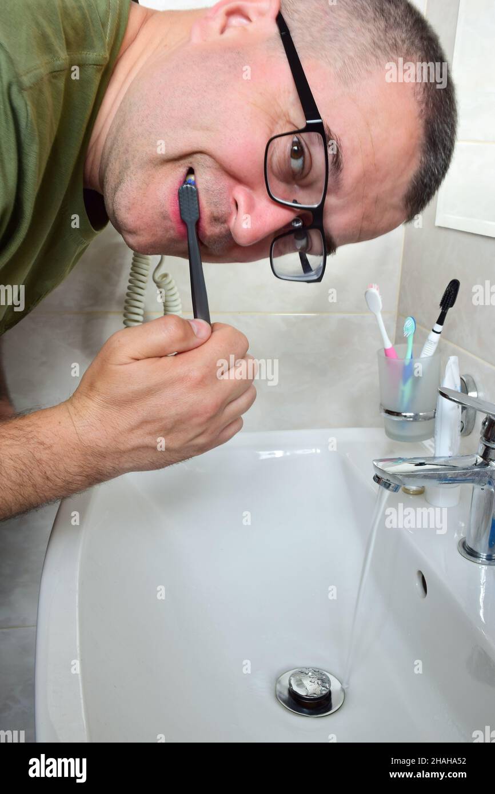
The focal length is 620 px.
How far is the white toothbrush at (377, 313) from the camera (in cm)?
77.9
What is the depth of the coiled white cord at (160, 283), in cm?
91.7
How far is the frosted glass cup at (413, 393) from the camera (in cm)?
78.2
